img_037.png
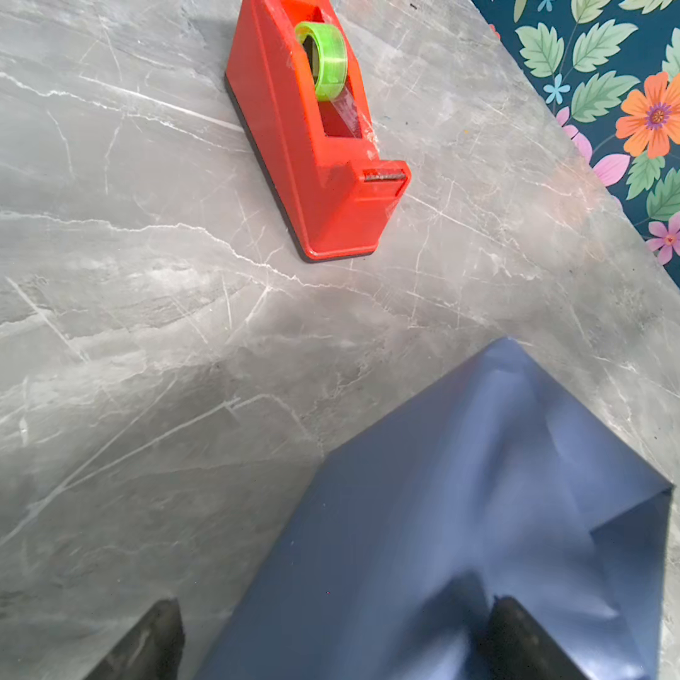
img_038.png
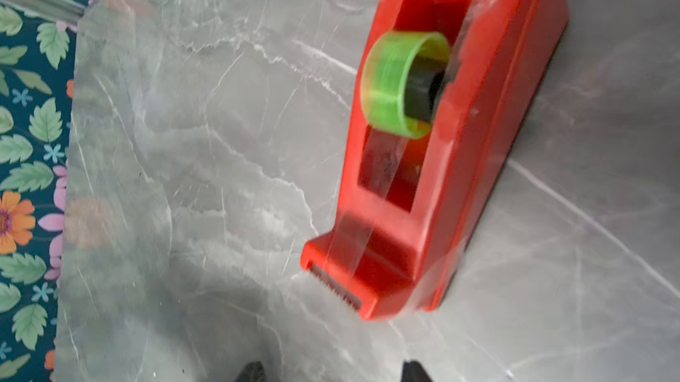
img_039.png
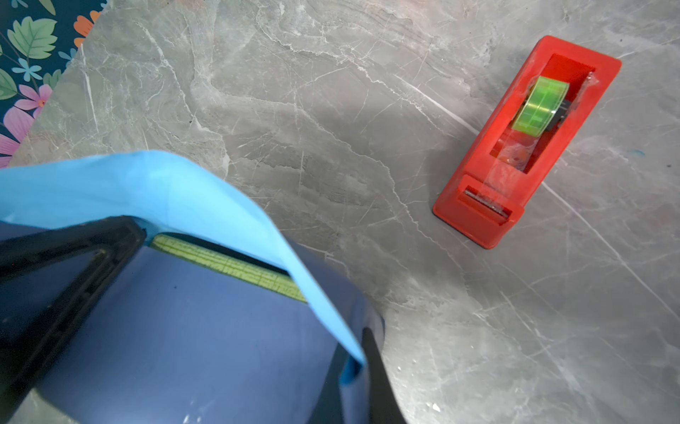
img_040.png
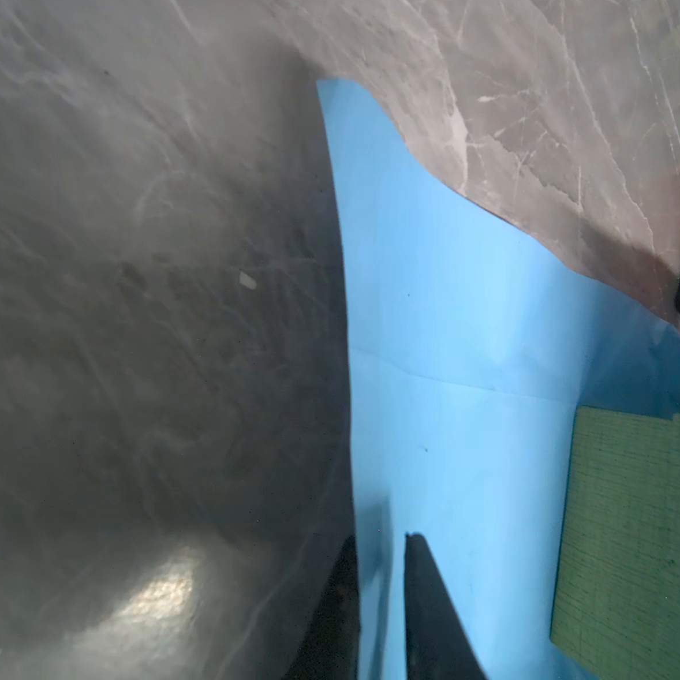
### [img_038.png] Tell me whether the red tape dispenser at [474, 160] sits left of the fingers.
no

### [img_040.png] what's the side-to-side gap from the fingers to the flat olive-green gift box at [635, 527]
right: 121 mm

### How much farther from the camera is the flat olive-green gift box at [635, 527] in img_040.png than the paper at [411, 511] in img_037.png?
80 mm

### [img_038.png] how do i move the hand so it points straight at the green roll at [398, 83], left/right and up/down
right: 26 mm, up: 66 mm

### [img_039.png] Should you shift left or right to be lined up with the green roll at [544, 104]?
right

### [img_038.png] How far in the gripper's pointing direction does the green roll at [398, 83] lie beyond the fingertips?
60 mm

